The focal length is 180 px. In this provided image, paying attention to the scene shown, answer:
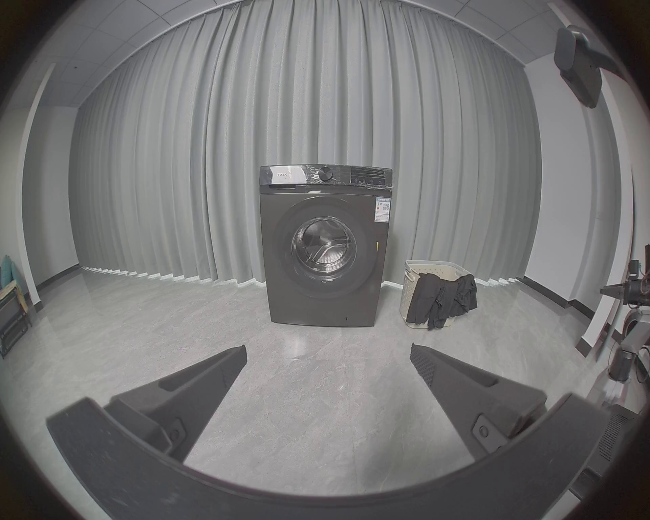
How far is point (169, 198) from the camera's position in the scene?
1178 mm

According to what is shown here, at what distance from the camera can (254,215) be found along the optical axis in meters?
1.260

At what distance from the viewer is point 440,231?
4.374ft

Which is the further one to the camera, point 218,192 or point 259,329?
point 218,192

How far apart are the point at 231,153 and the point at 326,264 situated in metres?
1.115

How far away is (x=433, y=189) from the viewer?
3.914ft

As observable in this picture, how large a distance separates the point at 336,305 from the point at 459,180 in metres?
1.407

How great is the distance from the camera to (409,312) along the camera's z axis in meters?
0.877

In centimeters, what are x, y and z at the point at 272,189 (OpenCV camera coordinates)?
(-23.1, -30.9, 72.9)

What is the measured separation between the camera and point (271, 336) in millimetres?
877

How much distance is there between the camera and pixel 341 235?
0.791m

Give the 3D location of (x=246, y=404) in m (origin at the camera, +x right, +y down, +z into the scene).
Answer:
(-0.290, 0.544, 0.508)

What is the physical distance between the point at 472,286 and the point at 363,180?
79.3 cm

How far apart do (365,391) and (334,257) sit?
0.597m

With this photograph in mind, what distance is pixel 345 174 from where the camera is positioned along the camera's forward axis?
697 millimetres

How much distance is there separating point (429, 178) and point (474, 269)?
100.8 centimetres

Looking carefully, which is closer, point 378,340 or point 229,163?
point 378,340

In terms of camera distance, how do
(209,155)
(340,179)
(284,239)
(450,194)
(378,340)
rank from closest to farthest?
1. (340,179)
2. (284,239)
3. (378,340)
4. (209,155)
5. (450,194)

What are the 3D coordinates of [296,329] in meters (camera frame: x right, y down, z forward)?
(-0.160, 0.395, 0.949)

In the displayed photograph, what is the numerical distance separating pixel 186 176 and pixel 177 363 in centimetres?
135.3

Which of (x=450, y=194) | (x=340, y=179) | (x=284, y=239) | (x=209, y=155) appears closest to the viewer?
(x=340, y=179)

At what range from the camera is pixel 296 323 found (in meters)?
0.957

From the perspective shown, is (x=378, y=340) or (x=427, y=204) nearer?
(x=378, y=340)
